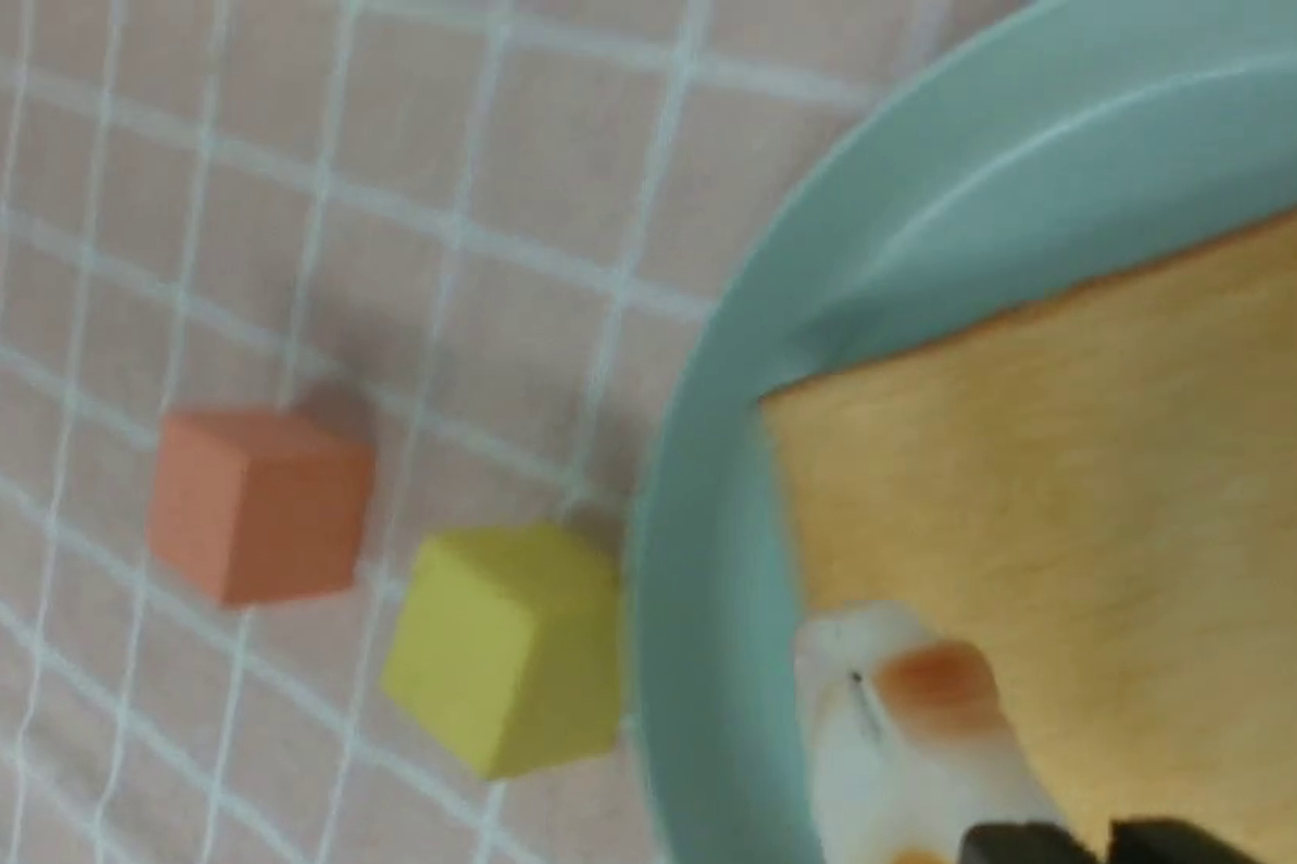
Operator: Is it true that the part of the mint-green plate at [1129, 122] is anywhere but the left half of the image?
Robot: yes
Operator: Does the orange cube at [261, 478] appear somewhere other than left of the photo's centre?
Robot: no
